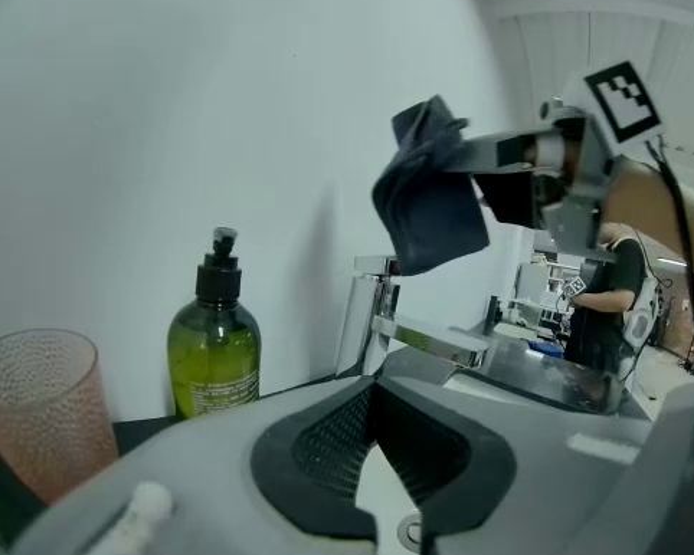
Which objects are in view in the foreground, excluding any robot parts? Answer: Pink tumbler, green pump bottle, faucet, dark cloth, white-tipped object
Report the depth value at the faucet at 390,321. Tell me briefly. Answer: Estimated at 21.2cm.
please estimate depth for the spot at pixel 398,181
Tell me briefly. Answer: Roughly 17.0cm.
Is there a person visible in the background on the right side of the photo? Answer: Yes, a person is visible in the background on the right.
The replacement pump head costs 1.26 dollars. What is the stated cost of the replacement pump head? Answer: The replacement pump head costs 1.26 dollars.
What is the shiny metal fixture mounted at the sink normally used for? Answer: Dispensing water
